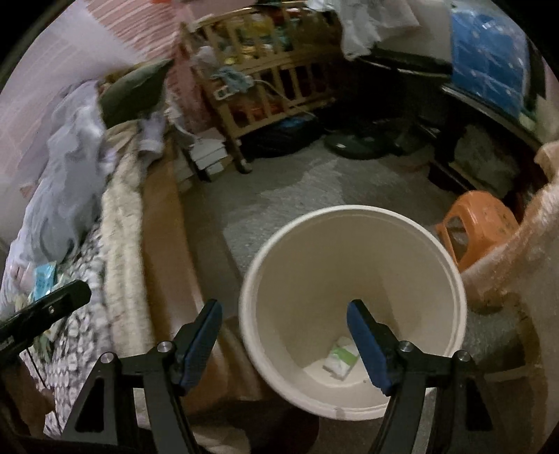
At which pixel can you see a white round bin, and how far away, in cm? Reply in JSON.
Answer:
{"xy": [353, 276], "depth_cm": 37.7}

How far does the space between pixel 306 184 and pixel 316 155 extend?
22.7cm

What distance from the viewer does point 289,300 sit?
34.5 centimetres

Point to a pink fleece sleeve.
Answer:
(524,244)

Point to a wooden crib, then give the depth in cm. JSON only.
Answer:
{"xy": [265, 73], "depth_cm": 72.6}

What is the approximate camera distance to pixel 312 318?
1.216ft

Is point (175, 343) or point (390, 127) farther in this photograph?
point (390, 127)

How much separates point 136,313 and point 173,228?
118 mm

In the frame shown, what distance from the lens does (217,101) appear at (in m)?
0.740

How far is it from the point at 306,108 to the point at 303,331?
3.344ft

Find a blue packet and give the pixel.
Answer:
(43, 281)

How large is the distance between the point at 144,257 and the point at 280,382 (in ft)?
0.662

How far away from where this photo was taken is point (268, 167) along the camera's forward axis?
102.7cm

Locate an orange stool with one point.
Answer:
(478, 227)

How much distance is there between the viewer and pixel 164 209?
26.8cm

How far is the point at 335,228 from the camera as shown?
0.302m

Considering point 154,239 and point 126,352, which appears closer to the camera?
point 126,352

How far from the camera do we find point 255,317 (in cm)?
22.5

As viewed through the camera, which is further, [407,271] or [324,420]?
[324,420]

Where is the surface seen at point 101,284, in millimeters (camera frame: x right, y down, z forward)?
(-199, 41, 175)

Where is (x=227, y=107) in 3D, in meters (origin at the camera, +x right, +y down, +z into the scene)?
(-0.235, -0.618, 0.779)

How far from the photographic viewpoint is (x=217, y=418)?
0.123m
